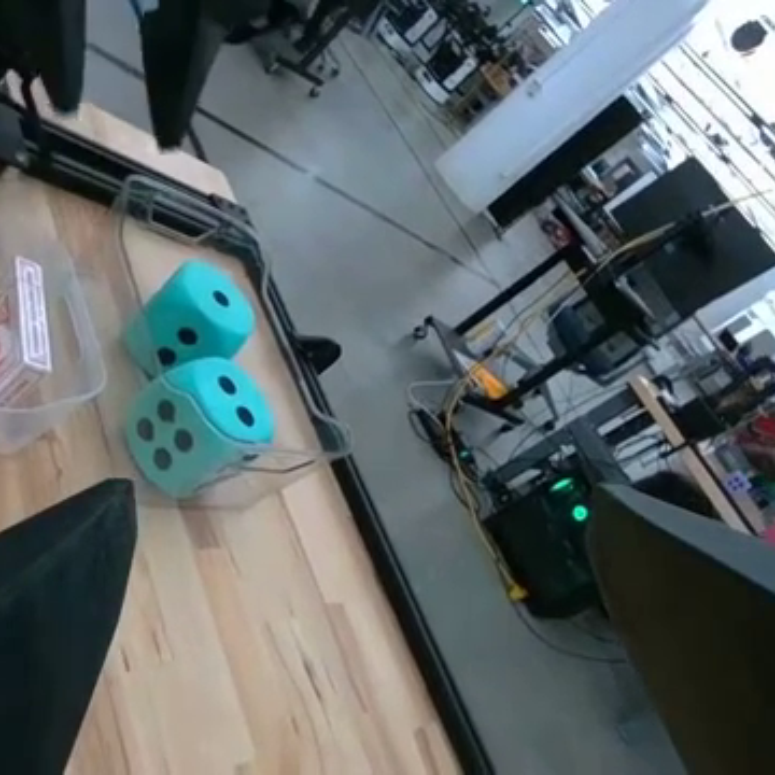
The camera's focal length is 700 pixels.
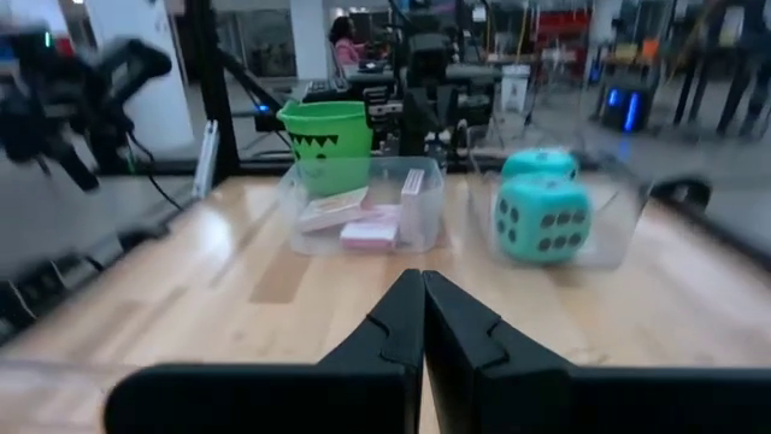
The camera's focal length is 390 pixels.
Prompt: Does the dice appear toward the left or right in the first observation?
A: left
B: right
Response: A

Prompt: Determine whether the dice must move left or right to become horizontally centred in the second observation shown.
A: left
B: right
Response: A

